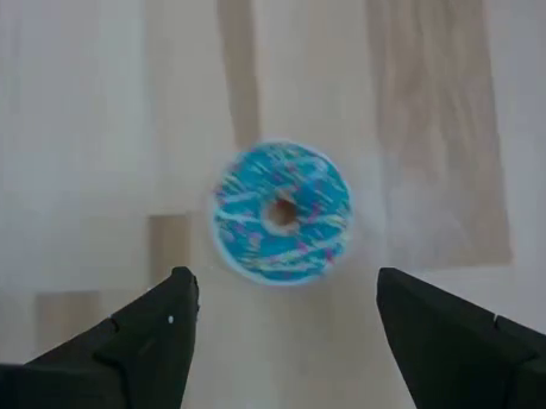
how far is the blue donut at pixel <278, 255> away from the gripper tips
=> 1.7 cm
